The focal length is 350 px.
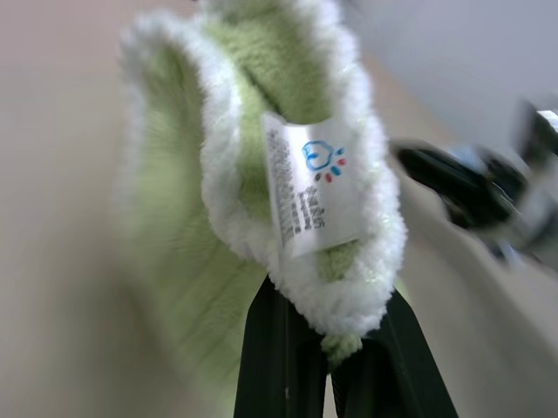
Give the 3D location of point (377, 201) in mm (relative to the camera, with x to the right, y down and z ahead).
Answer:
(18, -2, 64)

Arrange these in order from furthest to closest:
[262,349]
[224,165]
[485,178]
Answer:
[485,178] → [224,165] → [262,349]

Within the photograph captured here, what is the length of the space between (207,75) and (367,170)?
51mm

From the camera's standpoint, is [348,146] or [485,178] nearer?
[348,146]

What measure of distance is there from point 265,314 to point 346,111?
1.79 inches

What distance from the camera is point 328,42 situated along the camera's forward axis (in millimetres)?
78

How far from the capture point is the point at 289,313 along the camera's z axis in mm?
62

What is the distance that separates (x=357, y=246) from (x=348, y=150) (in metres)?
0.021

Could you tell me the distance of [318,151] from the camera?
7.6 cm

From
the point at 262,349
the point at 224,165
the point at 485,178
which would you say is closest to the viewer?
the point at 262,349

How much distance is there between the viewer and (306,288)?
0.207 ft

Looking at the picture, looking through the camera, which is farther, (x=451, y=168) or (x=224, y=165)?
(x=451, y=168)

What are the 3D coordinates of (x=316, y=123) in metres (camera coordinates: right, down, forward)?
(0.009, -0.021, 0.081)

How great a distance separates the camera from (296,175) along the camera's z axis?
75 millimetres

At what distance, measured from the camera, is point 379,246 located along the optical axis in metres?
0.062

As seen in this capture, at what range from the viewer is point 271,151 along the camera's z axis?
80 mm

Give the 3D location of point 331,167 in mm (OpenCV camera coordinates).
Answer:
(11, -9, 73)

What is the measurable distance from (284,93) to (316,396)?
2.76 inches

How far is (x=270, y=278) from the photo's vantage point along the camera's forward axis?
7.0 centimetres

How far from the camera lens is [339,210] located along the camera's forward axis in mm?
68

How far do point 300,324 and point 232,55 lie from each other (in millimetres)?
73

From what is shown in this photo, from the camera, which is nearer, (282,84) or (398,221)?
(398,221)

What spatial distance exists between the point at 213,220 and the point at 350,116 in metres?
0.040
